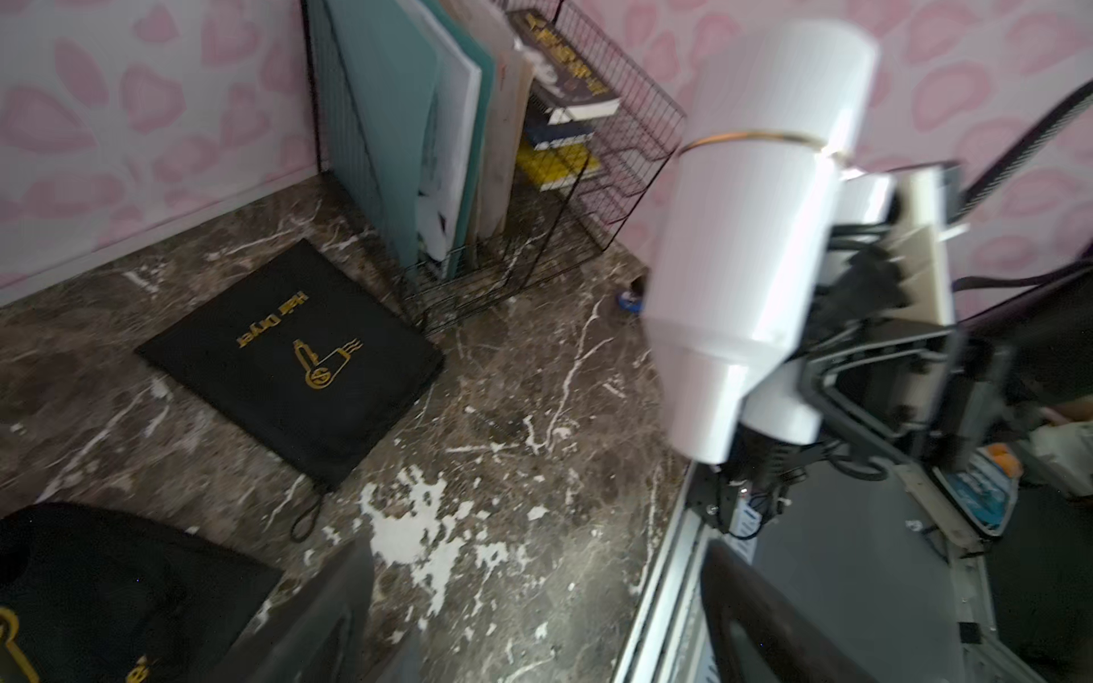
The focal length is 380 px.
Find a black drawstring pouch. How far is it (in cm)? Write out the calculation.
Location: (294, 352)
Endpoints: (230, 287), (373, 446)
Span in pixels = √((373 − 230)² + (446 − 287)²) = 214 px
True span ≈ 24.7 cm
Distance = focal length × true span ÷ span in pixels = 380 × 24.7 ÷ 214 = 43.9 cm
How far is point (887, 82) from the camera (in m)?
0.513
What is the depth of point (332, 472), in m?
0.395
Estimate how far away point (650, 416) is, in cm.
60.0
